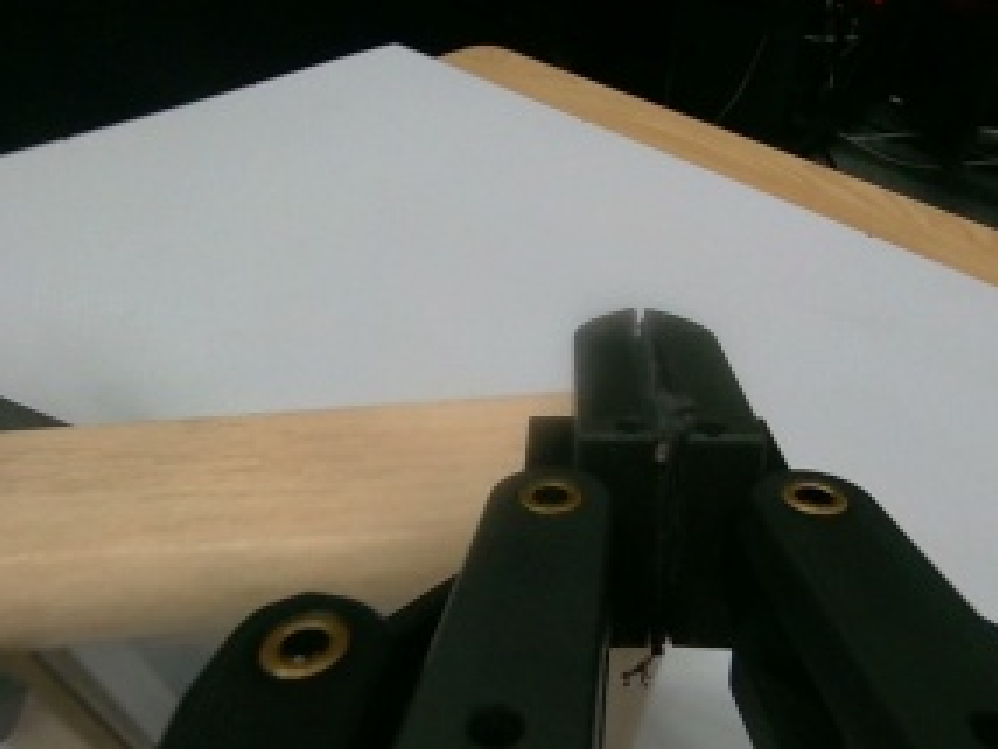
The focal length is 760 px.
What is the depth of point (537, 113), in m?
0.51
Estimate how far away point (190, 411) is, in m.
0.29
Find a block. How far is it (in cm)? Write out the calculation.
Position in the image: (204, 502)
Edges: (190, 422), (205, 635)
Size in the image = √((205 − 190)² + (635 − 422)²) = 214 px
Real size ≈ 3.3 cm
Distance from the camera = focal length × real size ÷ size in the image = 760 × 3.3 ÷ 214 = 11.7 cm
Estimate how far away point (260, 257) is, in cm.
36.8
